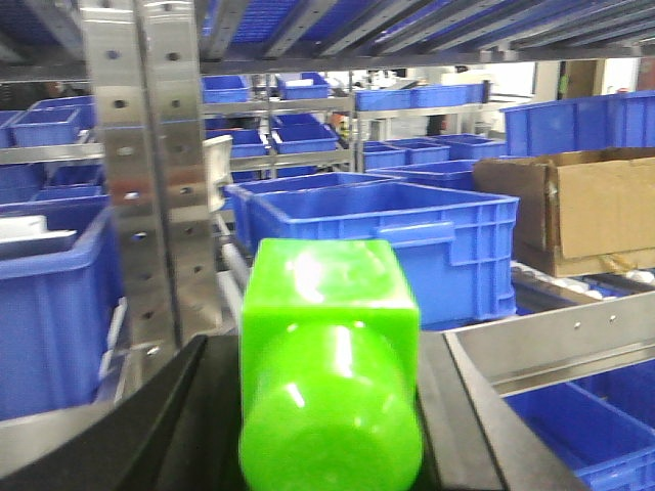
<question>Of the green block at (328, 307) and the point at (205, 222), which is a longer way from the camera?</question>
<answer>The point at (205, 222)</answer>
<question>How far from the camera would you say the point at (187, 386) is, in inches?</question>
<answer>~3.8 inches</answer>
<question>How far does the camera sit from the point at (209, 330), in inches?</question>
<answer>~23.7 inches</answer>
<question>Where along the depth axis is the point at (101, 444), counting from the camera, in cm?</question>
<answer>~7.4 centimetres</answer>
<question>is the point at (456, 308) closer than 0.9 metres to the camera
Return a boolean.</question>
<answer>True</answer>
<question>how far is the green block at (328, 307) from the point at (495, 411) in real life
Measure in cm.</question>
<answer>~3.4 centimetres</answer>
